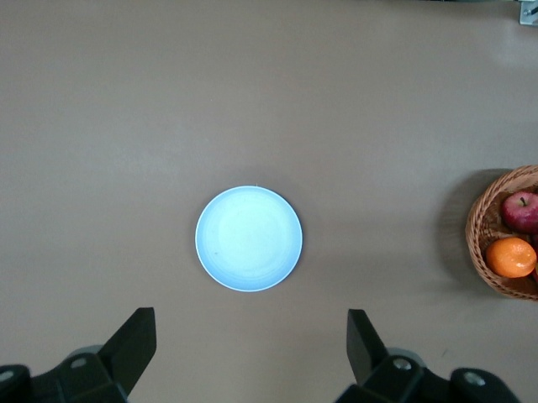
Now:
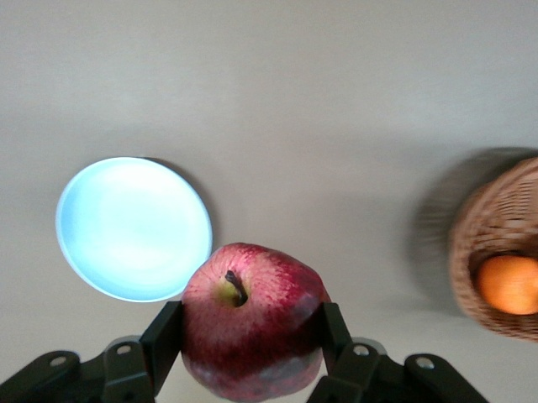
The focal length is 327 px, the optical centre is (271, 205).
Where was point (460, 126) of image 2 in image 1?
[459, 157]
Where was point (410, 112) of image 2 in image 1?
[426, 150]
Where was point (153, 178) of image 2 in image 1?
[262, 200]
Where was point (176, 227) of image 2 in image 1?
[275, 234]
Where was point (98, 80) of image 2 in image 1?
[227, 139]
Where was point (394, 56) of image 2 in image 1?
[413, 117]
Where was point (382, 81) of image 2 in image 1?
[407, 132]
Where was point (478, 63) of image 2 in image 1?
[464, 119]
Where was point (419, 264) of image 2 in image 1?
[446, 254]
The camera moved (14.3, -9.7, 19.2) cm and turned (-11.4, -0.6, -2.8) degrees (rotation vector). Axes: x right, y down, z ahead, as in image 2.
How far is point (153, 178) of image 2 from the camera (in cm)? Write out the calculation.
Match in image 1: (262, 200)
Lens distortion: small
With the camera's turn undone = (262, 200) rotated by (11.4, 0.6, 2.8) degrees = (267, 134)
Parallax in x = 267 − 153 = 114 px
Pixels from centre = 267 − 271 = -4 px
Depth = (focal length × move right − pixels from centre × move ahead) / parallax = (327 × 14.3 − (-4) × 19.2) / 114 = (4676.1 − (-76.8)) / 114 = 4752.9 / 114 = 41.7 cm
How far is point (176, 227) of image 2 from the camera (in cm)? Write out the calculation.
Match in image 1: (275, 234)
Lens distortion: small
With the camera's turn undone = (275, 234) rotated by (11.4, 0.6, 2.8) degrees = (279, 169)
Parallax in x = 279 − 176 = 103 px
Pixels from centre = 279 − 271 = 8 px
Depth = (focal length × move right − pixels from centre × move ahead) / parallax = (327 × 14.3 − 8 × 19.2) / 103 = (4676.1 − 153.6) / 103 = 4522.5 / 103 = 43.9 cm
